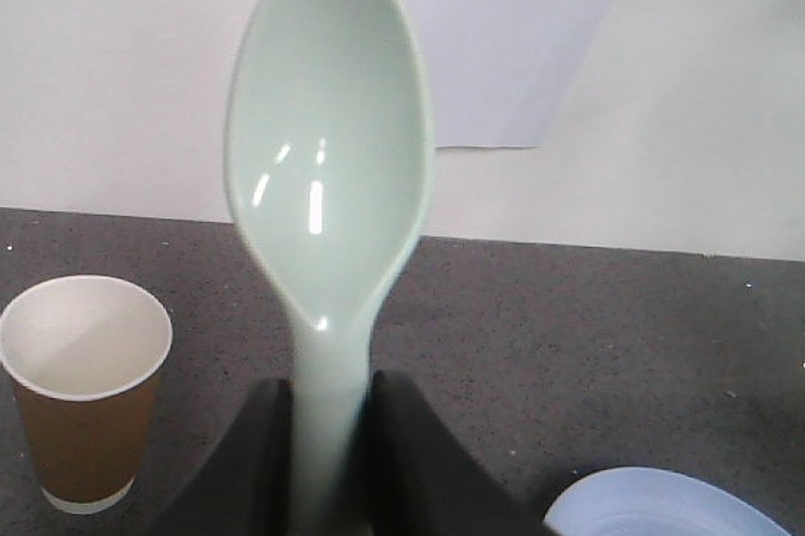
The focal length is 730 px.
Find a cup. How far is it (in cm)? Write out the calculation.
Pixel: (82, 339)
Edge pixels: (64, 278), (131, 483)
Apparent size = √((131 - 64)² + (483 - 278)²) = 216 px
True size ≈ 13.4 cm
Depth = focal length × true size / apparent size = 730 × 13.4 / 216 = 45.3 cm
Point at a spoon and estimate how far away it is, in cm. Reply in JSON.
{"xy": [331, 140], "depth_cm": 13.0}
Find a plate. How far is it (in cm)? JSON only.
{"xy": [670, 530], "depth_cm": 50.5}
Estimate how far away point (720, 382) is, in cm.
64.8
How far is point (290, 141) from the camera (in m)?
0.130
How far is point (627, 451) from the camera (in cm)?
56.5
